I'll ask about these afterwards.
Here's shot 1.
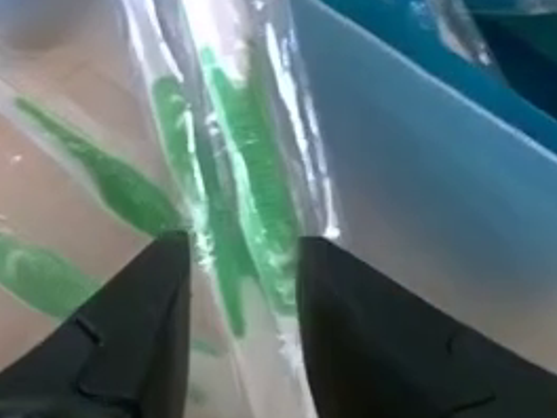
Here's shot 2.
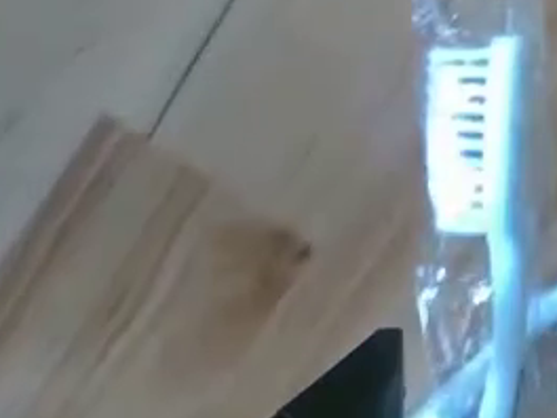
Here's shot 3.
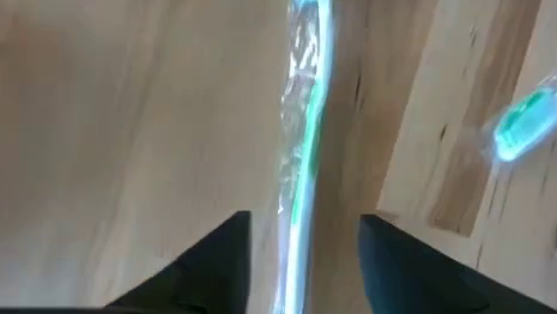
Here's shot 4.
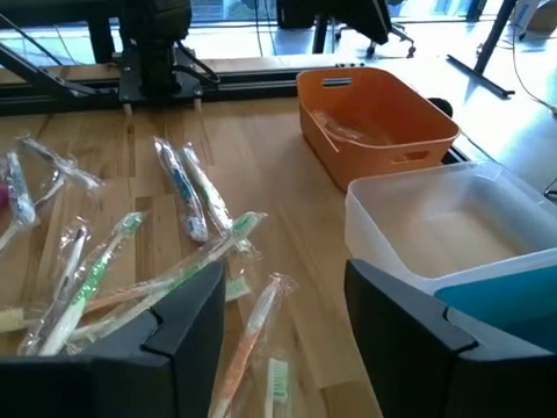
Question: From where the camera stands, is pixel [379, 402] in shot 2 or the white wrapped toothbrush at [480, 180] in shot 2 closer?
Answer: pixel [379, 402] in shot 2

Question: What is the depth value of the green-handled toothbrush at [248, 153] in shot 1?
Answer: 0.149 meters

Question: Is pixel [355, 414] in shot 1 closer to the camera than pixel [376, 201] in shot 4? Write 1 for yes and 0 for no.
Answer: 1

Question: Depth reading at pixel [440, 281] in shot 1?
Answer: 0.195 meters

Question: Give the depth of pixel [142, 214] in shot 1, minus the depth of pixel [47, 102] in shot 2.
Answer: 0.027 meters

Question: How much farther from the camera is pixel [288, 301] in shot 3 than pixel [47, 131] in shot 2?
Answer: 0.036 meters

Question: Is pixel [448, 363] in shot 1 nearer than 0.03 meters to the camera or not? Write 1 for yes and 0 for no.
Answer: 0

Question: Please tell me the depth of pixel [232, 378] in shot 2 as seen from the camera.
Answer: 0.133 meters

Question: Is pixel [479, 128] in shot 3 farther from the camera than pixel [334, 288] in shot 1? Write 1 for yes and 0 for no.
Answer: 1

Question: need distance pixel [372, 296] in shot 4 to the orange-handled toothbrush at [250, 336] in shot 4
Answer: 0.232 meters

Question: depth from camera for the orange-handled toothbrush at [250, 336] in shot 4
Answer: 0.300 meters

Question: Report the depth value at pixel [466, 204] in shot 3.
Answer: 0.172 meters

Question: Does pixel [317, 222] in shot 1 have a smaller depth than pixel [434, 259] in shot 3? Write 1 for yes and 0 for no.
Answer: 0

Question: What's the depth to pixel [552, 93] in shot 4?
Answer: 2.833 meters

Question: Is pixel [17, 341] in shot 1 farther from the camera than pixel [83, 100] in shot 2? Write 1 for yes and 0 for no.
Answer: 1

